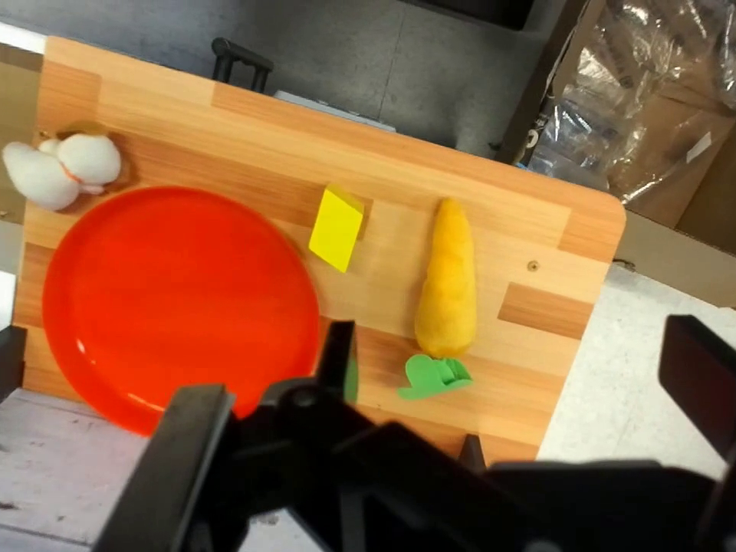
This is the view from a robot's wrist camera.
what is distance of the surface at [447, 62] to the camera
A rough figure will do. approximately 94 cm
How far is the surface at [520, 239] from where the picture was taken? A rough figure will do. approximately 38 cm
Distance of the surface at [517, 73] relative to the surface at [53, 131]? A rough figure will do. approximately 75 cm
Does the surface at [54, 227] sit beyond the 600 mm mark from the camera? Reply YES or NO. NO
